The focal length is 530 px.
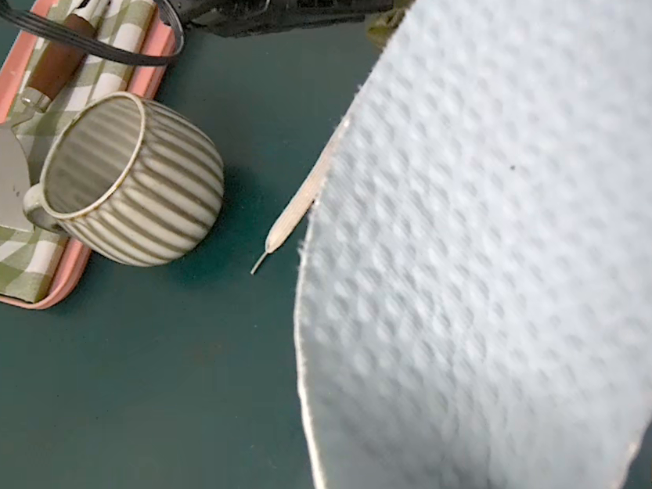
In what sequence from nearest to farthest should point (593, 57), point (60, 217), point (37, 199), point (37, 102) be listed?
point (593, 57) < point (60, 217) < point (37, 199) < point (37, 102)

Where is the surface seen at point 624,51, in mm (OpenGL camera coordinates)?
(41, 25, -69)

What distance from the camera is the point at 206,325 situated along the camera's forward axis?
1.271 ft

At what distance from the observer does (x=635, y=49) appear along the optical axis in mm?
68

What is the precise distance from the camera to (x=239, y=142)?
0.445 meters

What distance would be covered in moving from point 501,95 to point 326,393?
48 mm

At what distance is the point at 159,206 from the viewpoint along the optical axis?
1.219 ft

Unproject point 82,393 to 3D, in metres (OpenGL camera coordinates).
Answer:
(-0.171, -0.103, -0.421)

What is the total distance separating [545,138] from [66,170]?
0.392 meters

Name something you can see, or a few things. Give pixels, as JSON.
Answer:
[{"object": "held insole", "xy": [505, 231]}]

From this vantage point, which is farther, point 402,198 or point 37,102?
point 37,102

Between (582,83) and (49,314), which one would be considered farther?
(49,314)

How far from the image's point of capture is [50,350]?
457mm

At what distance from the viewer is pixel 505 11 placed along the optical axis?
0.247 ft

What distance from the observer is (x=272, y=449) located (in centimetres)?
32.2

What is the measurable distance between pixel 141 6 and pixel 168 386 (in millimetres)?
340

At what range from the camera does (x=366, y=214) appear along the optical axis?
8.0 centimetres

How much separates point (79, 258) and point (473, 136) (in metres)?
0.442
